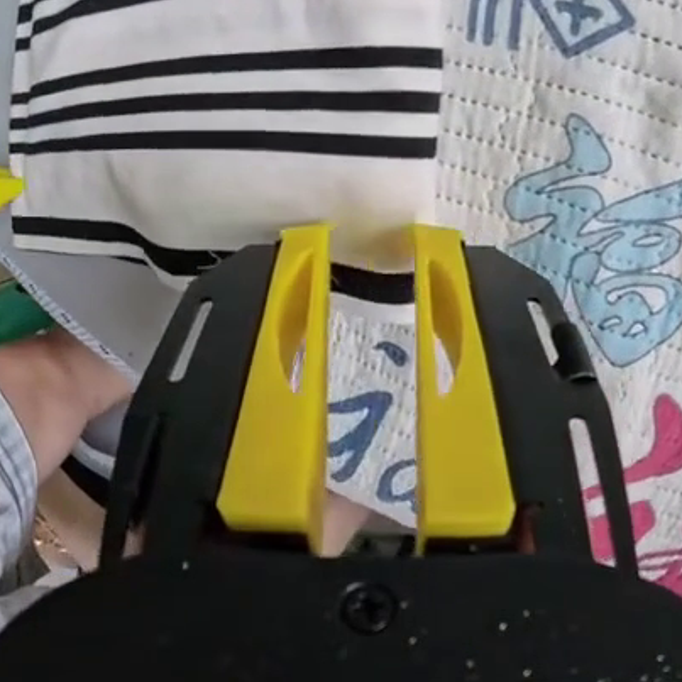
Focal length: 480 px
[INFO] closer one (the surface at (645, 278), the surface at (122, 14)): the surface at (645, 278)
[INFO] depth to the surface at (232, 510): 6.8 cm
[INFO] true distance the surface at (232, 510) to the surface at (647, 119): 15.7 cm
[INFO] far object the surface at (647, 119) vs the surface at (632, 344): the surface at (632, 344)
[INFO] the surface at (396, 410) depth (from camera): 22.0 cm
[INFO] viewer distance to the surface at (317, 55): 14.4 cm
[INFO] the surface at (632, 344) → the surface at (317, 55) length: 15.4 cm
